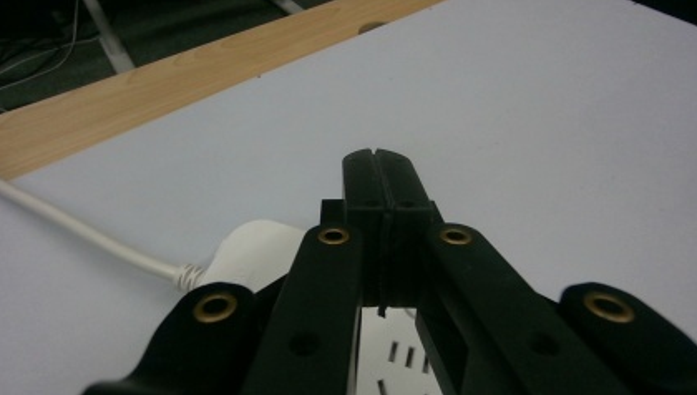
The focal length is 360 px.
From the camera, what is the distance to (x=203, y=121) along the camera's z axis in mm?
246

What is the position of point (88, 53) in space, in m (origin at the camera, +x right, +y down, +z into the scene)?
(-0.997, -0.551, 1.373)

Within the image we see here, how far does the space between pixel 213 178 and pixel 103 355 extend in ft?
0.343

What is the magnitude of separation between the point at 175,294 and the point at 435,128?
19.0 cm

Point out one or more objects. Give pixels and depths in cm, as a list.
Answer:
- power strip (254,251): 15.7 cm

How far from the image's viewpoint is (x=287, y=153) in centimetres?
23.2

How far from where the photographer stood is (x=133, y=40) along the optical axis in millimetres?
1438

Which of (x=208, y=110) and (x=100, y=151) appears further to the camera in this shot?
(x=208, y=110)

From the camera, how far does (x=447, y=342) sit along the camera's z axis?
0.071 meters

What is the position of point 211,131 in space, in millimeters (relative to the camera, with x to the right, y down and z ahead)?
(-91, -44, 240)

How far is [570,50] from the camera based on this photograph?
321 mm

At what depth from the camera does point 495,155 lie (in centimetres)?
23.9

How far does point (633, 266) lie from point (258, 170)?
22.0 cm

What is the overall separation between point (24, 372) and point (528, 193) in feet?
0.879

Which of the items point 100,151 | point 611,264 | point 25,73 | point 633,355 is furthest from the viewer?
point 25,73

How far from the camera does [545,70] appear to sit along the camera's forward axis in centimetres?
30.1

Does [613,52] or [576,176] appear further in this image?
[613,52]

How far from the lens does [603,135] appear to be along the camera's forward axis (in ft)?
0.839
